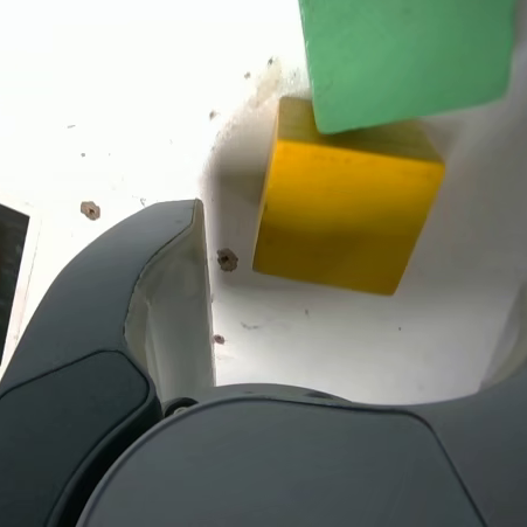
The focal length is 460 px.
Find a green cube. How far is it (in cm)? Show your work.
Position in the image: (408, 41)
Opposite edges: (306, 49), (511, 49)
Span in the image = 511 - 306 = 205 px
Actual span: about 4.0 cm
Depth = focal length * actual span / span in the image = 460 * 4.0 / 205 = 9.0 cm
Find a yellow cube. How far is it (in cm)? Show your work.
Position in the image: (348, 196)
Opposite edges: (266, 183), (427, 213)
Span in the image = sqrt((427 - 266)^2 + (213 - 183)^2) = 164 px
Actual span: about 4.0 cm
Depth = focal length * actual span / span in the image = 460 * 4.0 / 164 = 11.2 cm
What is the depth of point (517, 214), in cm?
14.9
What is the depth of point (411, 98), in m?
0.100
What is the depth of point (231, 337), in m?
0.198
